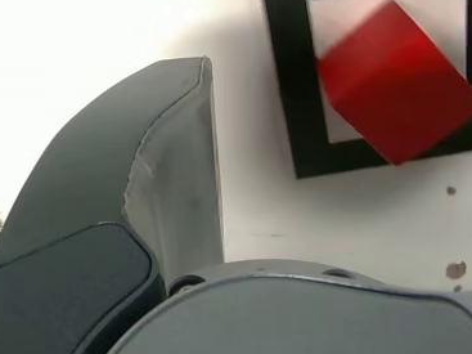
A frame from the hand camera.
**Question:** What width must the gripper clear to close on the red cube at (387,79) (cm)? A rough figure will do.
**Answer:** 4 cm

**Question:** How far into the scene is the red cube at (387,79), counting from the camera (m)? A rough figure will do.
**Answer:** 0.18 m

